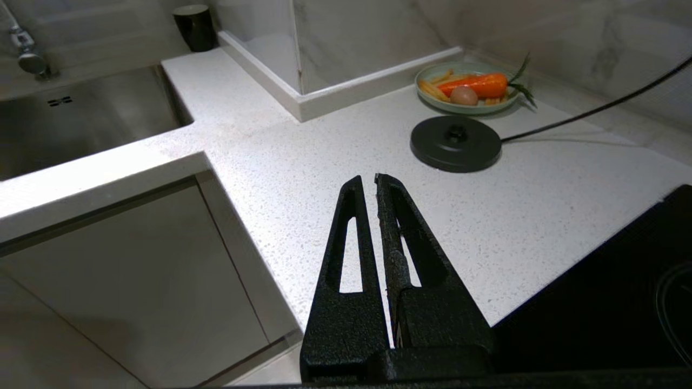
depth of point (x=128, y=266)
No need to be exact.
66 centimetres
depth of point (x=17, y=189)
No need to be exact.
53 centimetres
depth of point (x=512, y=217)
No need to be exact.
45 centimetres
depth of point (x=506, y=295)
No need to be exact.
36 centimetres
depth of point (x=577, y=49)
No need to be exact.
59 centimetres
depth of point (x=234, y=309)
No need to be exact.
91 centimetres
